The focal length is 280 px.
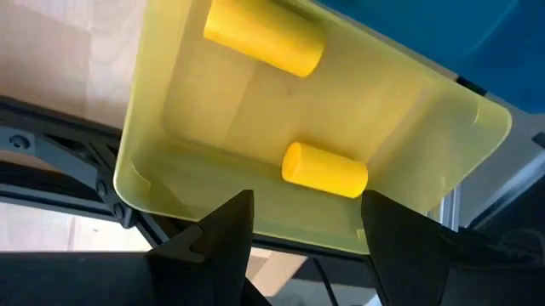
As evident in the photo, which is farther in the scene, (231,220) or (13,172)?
(13,172)

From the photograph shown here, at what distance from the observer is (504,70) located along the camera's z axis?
169mm

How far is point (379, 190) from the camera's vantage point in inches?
9.04

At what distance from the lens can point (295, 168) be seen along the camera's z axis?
19.9 centimetres

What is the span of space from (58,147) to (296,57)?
0.485 feet

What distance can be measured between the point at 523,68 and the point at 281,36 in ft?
0.474

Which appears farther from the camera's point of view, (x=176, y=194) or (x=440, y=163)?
(x=440, y=163)

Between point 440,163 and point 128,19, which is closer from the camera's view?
point 128,19

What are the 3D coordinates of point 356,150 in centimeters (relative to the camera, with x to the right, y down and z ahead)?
(6.8, -0.5, 22.9)

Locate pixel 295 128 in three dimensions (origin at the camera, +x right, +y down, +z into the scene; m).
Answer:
(0.015, -0.021, 0.210)

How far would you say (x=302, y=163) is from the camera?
0.199 m

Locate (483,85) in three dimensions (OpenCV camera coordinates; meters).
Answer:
(0.133, -0.045, 0.175)

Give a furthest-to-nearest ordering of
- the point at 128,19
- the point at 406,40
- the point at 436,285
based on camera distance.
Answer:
the point at 406,40
the point at 128,19
the point at 436,285

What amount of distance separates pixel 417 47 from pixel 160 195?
18.8 centimetres

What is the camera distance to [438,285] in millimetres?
61

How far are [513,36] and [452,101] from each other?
0.159 ft

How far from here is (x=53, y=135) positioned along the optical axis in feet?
0.541

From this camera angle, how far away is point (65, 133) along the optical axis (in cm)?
16.8

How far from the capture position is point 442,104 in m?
0.200

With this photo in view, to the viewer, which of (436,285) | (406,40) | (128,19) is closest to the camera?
(436,285)

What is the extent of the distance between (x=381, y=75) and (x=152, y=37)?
0.149m

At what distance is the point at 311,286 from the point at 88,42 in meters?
0.353

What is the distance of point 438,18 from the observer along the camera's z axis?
6.77 inches
